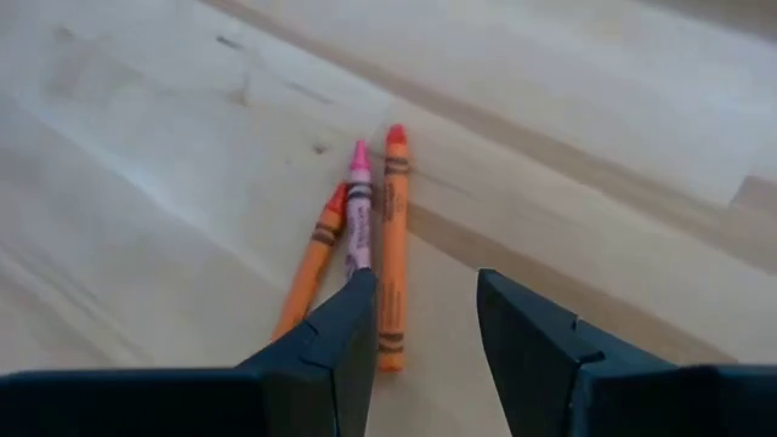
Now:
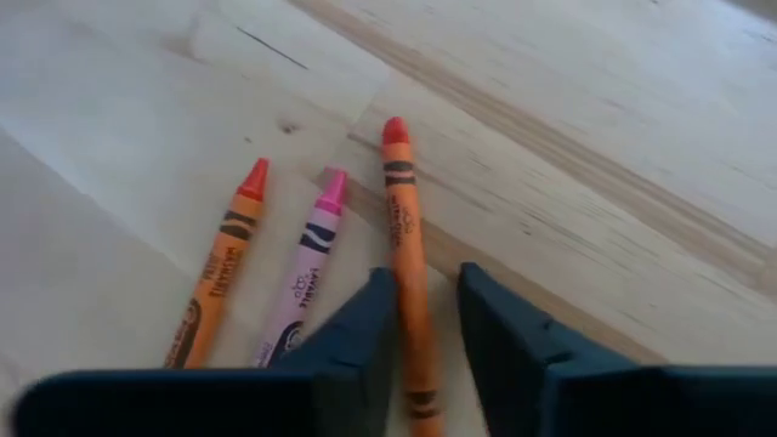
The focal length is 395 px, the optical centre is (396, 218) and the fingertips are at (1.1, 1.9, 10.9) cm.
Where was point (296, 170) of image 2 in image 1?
[326, 181]
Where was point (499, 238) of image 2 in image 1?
[490, 221]
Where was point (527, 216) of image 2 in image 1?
[513, 201]
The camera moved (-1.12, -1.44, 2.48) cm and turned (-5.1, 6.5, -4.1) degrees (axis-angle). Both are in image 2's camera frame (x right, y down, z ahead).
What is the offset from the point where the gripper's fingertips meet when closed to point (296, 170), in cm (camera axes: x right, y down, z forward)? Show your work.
In image 1: (326, 181)
Lens distortion: small
Without the rotation = (326, 181) rotated by (5.1, -6.5, 4.1) degrees = (282, 137)
Parallax in y = 137 - 170 = -33 px
Pixels from centre = 137 - 218 = -81 px
Depth = (focal length * move down - pixels from centre * move ahead) / parallax = (395 * (-1.44) - (-81) * 2.48) / (-33) = (-568.8 - (-200.88)) / (-33) = -367.92 / (-33) = 11.1 cm
Right of the camera = (x - centre x) * depth / focal length = (296 - 396) * 11.1 / 395 = -2.8 cm
Down from the camera = (y - centre y) * depth / focal length = (170 - 218) * 11.1 / 395 = -1.3 cm
Offset = (right, down, depth) - fingertips = (-2.8, -1.3, 11.1) - (1.1, 1.9, 10.9) = (-3.9, -3.2, 0.2) cm
Between the fingers? no
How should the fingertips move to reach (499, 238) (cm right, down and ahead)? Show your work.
In image 1: (490, 221)
Lens distortion: small
Without the rotation = (490, 221) rotated by (5.1, -6.5, 4.1) degrees = (445, 191)
Parallax in x = 445 - 499 = -54 px
Pixels from centre = 445 - 396 = 49 px
Depth = (focal length * move right - pixels from centre * move ahead) / parallax = (395 * (-1.12) - 49 * 2.48) / (-54) = (-442.4 - 121.52) / (-54) = -563.92 / (-54) = 10.4 cm
Right of the camera = (x - centre x) * depth / focal length = (499 - 396) * 10.4 / 395 = 2.7 cm
Down from the camera = (y - centre y) * depth / focal length = (238 - 218) * 10.4 / 395 = 0.5 cm
Offset = (right, down, depth) - fingertips = (2.7, 0.5, 10.4) - (1.1, 1.9, 10.9) = (1.6, -1.4, -0.5) cm
Between the fingers? maybe
